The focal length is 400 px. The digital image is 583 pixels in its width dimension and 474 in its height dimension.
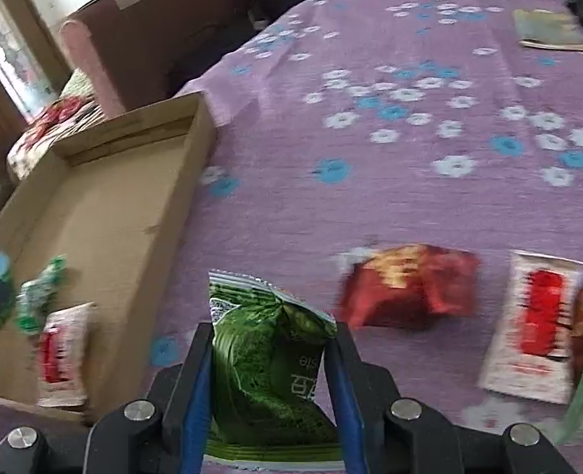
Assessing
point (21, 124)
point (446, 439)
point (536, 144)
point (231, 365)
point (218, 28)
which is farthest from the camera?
point (21, 124)

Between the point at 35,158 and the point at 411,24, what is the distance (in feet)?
7.204

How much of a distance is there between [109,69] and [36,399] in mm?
1246

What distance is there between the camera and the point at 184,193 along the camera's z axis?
28.1 cm

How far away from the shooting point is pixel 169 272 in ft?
0.822

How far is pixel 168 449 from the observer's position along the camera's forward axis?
2.67 inches

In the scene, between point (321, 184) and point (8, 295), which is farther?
point (321, 184)

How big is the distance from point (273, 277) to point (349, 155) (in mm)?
113

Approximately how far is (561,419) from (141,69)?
146.6 cm

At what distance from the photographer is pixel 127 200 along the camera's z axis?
0.324 m

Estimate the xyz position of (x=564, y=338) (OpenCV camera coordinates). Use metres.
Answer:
(0.116, 0.043, 0.136)

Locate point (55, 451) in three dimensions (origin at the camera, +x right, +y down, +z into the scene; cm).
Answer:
(-4.8, 4.4, 6.2)

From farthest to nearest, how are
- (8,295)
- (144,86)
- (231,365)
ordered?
(144,86), (8,295), (231,365)

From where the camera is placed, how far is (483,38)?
0.354 m

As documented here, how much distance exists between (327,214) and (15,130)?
10.475 ft

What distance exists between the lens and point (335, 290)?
0.207m

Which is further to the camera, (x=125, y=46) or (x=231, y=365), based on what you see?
(x=125, y=46)

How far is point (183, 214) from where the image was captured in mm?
280

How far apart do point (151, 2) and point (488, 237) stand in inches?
56.65

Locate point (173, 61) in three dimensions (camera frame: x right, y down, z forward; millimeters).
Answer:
(-440, -661, 1352)

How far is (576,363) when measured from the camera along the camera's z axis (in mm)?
127

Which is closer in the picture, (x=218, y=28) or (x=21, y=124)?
(x=218, y=28)

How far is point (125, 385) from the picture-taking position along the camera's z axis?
0.180 meters
